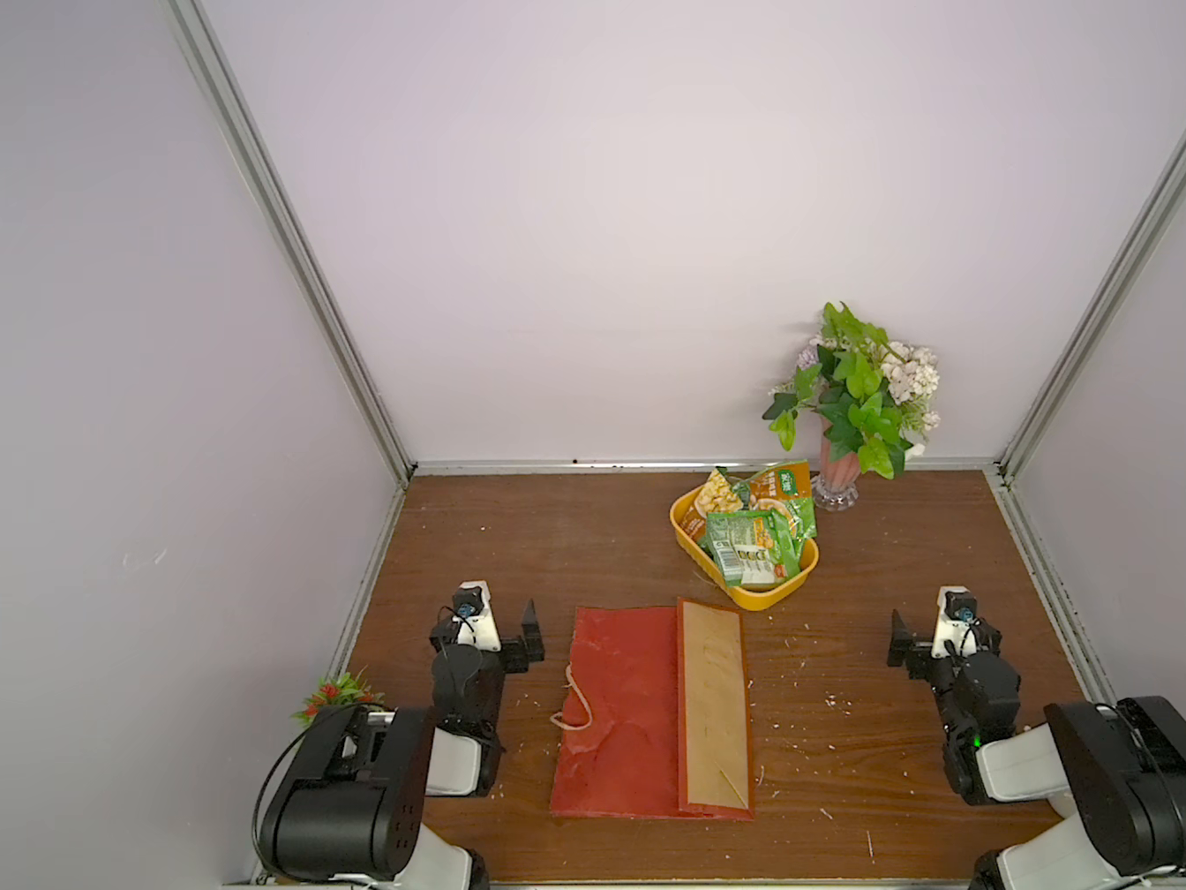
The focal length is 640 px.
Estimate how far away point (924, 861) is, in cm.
79.7
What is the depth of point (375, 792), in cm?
46.9
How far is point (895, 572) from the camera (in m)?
1.10
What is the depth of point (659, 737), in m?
0.89
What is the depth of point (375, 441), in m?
1.18
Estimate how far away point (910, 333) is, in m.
1.02
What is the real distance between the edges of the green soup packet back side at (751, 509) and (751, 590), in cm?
13.1
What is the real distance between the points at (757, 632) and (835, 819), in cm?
28.8
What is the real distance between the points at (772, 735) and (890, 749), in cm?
16.3
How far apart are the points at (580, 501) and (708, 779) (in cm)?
56.1
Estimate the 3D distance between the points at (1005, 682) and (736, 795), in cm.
35.8
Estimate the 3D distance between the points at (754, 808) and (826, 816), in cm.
9.4
